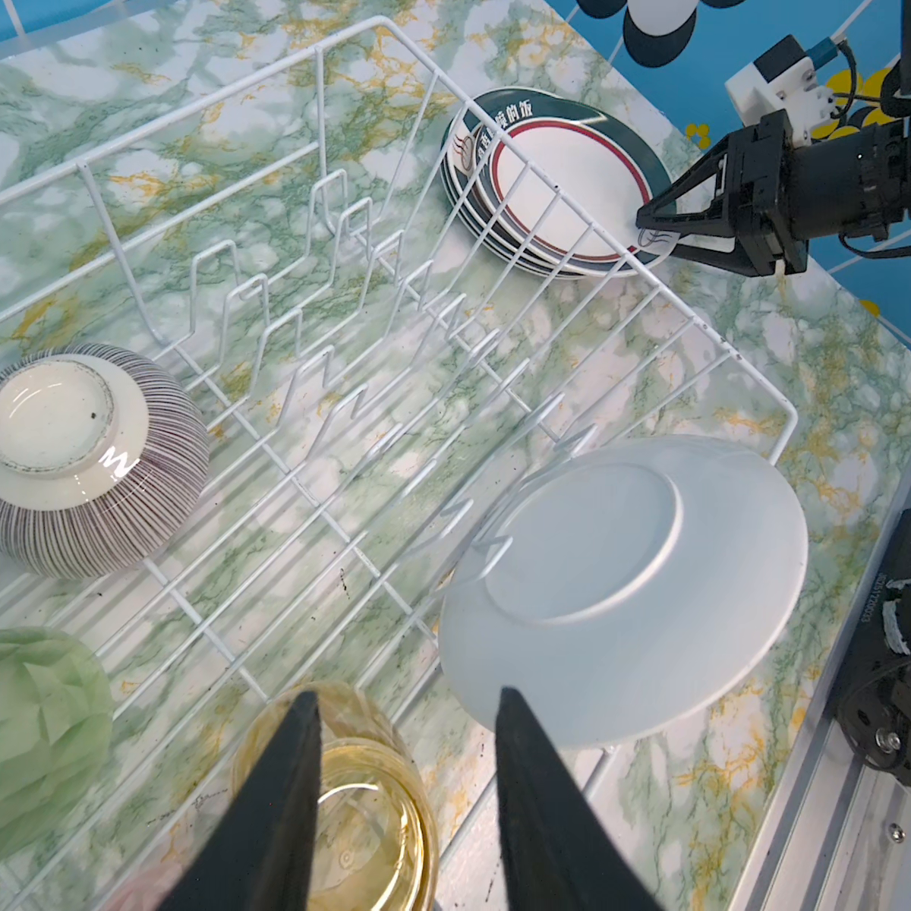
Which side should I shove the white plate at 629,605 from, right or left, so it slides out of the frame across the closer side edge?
Left.

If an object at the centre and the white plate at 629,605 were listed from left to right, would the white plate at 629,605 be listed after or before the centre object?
After.

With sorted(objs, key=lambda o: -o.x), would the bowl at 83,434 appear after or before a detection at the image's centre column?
After.

